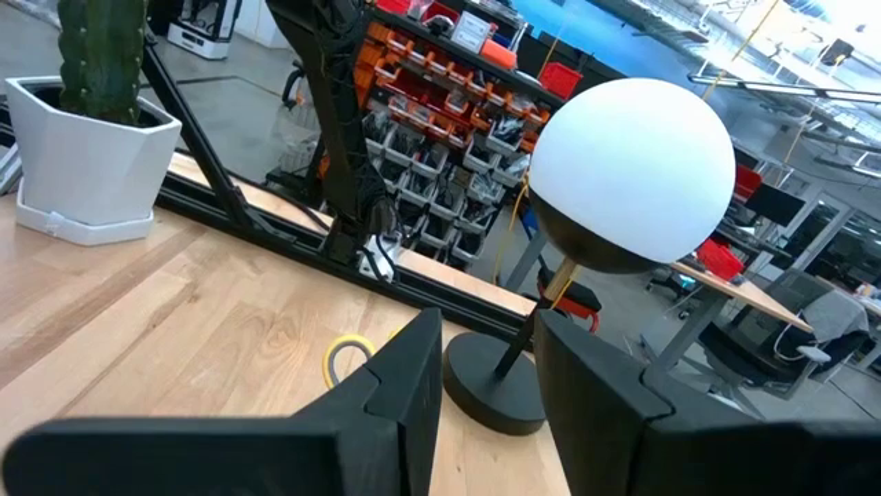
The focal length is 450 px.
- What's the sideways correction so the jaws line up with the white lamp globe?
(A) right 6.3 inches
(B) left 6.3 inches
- (A)
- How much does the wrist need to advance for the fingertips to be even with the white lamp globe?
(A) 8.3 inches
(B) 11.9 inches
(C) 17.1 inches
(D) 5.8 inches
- (B)
